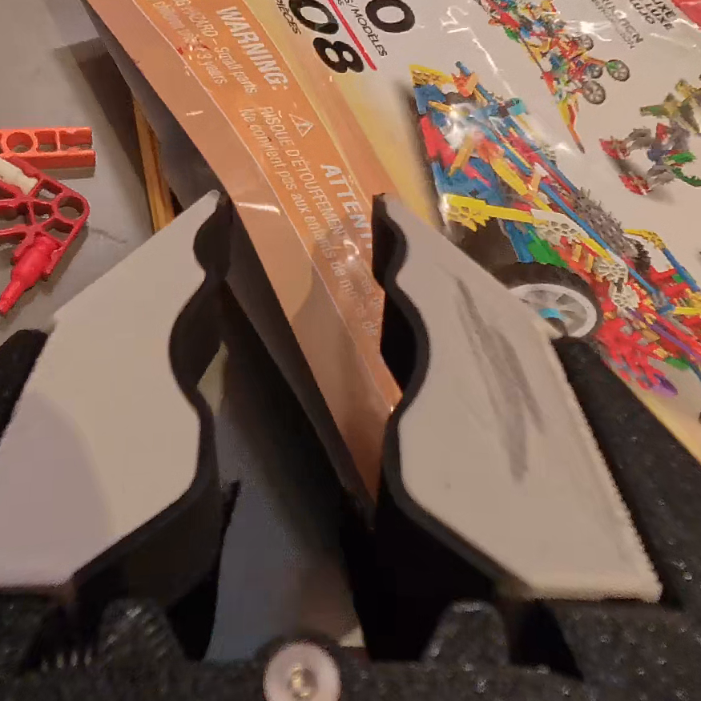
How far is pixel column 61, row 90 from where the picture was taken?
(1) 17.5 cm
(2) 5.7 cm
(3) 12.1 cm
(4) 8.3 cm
(1)
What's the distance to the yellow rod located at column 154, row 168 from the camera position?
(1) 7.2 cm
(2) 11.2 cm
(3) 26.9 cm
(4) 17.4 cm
(4)
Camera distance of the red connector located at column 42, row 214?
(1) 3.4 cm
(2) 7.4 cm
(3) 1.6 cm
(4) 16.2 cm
(4)
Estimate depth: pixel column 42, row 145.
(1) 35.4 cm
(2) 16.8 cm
(2)
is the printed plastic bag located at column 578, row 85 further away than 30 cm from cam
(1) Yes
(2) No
(2)
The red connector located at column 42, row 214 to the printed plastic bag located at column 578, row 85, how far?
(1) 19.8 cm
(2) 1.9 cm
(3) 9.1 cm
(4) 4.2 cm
(1)
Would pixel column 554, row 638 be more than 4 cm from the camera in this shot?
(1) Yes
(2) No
(1)
